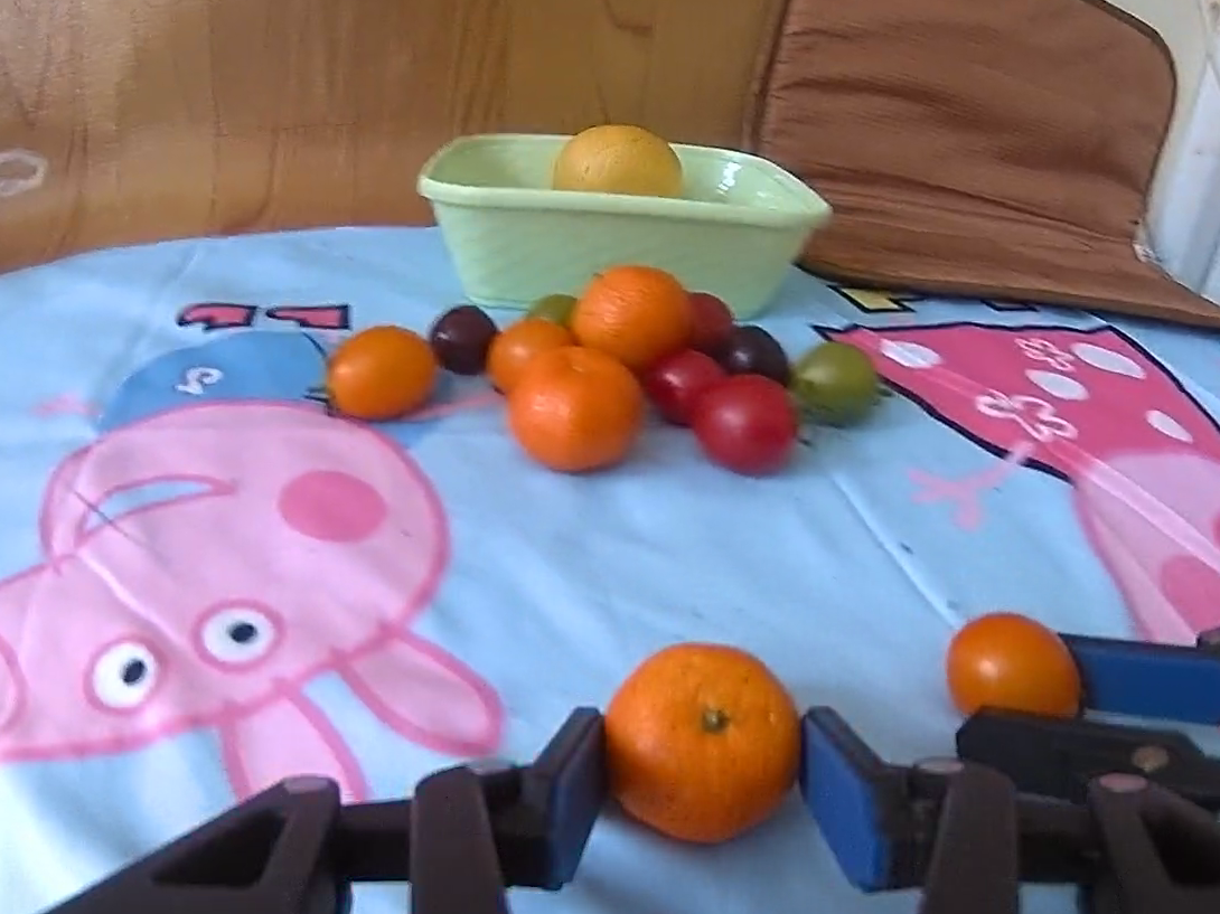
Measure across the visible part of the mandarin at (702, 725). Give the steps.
Real span ≈ 3.5 cm
Edges: (702, 643), (702, 845)
Span in the image = 845 − 643 = 202 px
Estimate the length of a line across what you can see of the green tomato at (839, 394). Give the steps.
Real span ≈ 3.0 cm
Edges: (812, 346), (856, 423)
Span in the image = √((856 − 812)² + (423 − 346)²) = 89 px
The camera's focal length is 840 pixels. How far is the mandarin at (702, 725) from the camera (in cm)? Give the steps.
Depth = focal length × real span / span in the image = 840 × 3.5 / 202 = 14.6 cm
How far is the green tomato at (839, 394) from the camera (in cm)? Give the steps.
Depth = focal length × real span / span in the image = 840 × 3.0 / 89 = 28.3 cm
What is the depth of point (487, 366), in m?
0.272
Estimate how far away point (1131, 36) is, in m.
0.503
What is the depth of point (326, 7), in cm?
35.3
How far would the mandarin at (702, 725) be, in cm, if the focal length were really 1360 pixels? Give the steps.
Depth = focal length × real span / span in the image = 1360 × 3.5 / 202 = 23.6 cm
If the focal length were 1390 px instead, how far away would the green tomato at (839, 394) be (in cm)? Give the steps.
Depth = focal length × real span / span in the image = 1390 × 3.0 / 89 = 46.9 cm
